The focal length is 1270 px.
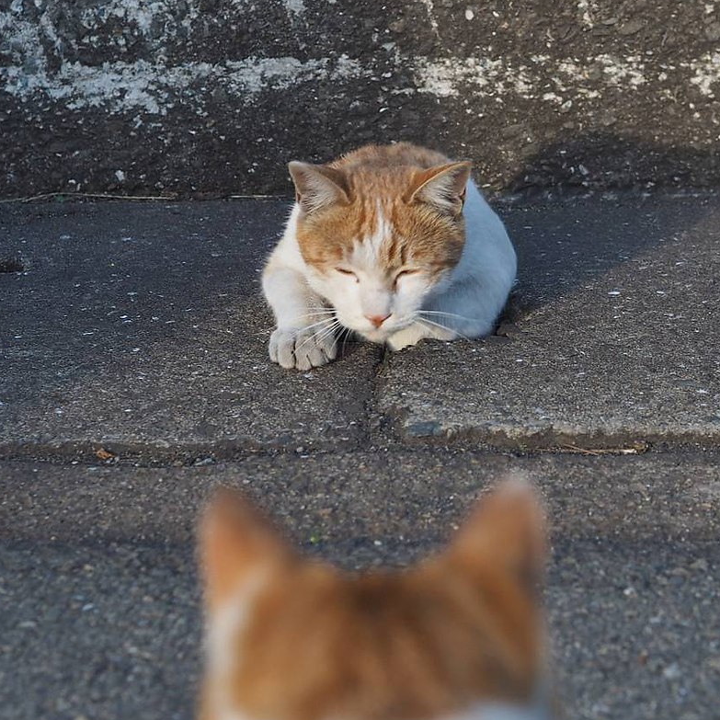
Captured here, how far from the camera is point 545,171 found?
15.6ft

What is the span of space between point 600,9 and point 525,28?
273mm

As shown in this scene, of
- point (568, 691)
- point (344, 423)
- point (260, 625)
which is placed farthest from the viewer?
point (344, 423)

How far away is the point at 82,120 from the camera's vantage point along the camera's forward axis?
15.5ft

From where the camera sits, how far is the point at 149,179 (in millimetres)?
4812

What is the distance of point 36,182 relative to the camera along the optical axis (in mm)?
4790

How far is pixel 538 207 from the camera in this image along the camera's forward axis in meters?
4.73

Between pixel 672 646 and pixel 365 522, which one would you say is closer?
pixel 672 646

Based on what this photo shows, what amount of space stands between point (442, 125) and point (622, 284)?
3.73 ft

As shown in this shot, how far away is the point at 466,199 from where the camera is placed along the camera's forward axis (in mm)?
3802

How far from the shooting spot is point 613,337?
3.52 m

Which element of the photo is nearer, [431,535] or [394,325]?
[431,535]

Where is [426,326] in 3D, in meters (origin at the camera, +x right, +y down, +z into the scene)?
(0.18, -0.09, 3.51)

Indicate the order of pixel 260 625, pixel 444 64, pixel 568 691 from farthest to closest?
pixel 444 64
pixel 568 691
pixel 260 625

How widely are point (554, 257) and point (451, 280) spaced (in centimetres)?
80

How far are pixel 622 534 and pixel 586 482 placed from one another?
0.74 ft

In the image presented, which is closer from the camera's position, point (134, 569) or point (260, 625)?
point (260, 625)

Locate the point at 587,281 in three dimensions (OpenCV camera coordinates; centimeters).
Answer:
(71, -24, 397)

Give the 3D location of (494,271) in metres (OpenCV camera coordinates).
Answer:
(0.38, -0.25, 3.61)

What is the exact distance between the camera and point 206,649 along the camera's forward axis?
2.09 m

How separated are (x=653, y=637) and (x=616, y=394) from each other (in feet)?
3.48

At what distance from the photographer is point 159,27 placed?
4.64m

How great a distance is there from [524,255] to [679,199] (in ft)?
2.74
